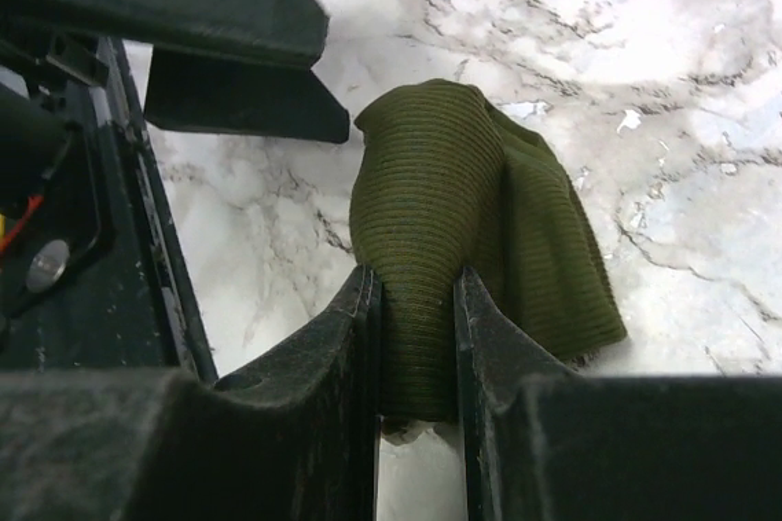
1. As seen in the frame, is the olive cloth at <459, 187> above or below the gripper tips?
above
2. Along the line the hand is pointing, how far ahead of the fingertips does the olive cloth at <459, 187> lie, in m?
0.011
